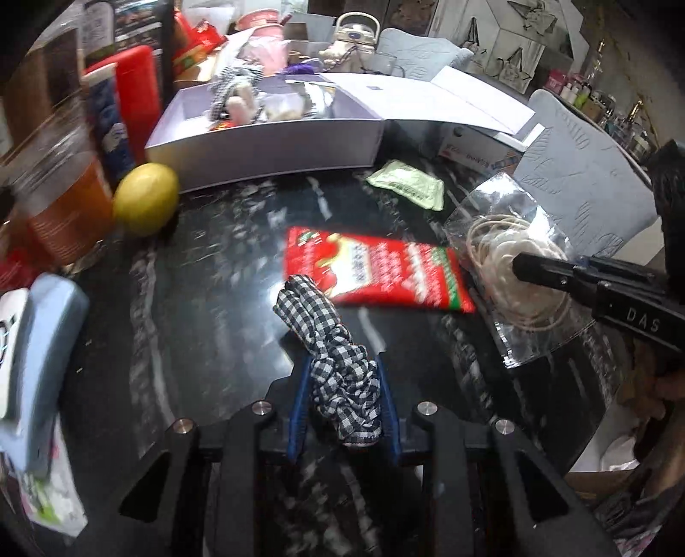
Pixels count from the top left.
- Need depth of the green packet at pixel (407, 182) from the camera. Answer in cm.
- 24.4cm
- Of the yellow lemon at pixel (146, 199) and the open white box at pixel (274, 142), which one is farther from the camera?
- the open white box
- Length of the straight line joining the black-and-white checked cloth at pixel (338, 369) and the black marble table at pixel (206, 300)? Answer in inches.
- 4.0in
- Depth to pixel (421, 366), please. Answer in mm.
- 154mm
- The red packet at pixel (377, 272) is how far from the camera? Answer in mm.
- 175mm
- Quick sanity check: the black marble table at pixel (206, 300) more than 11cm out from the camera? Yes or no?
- yes
